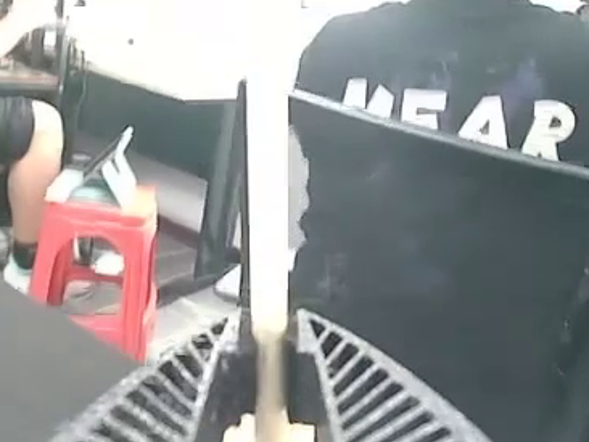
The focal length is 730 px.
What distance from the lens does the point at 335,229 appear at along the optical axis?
0.751m

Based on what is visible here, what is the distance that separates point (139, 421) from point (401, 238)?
0.625 meters

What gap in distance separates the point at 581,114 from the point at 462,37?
14.6 centimetres

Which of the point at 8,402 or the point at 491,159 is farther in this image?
the point at 491,159

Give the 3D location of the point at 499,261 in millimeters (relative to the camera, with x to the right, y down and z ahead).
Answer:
(191, 37, 675)

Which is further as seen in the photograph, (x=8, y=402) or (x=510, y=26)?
(x=510, y=26)

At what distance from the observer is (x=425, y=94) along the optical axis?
0.768m

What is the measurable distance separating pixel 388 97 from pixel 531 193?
212mm

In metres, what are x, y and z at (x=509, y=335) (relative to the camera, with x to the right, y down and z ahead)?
(0.206, 0.110, 0.700)

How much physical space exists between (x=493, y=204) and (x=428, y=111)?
0.150m

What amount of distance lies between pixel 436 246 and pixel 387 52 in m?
0.233

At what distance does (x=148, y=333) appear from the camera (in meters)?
1.574

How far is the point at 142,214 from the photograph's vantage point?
1.495 metres

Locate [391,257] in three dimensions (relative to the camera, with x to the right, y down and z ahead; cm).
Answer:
(9.6, 3.7, 71.9)

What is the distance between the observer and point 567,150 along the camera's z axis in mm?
723

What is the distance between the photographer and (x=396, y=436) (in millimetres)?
96

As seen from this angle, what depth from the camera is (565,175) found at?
0.626 m

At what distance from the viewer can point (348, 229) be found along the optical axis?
2.427ft

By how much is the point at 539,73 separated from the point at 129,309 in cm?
102.1

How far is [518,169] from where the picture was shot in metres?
0.643
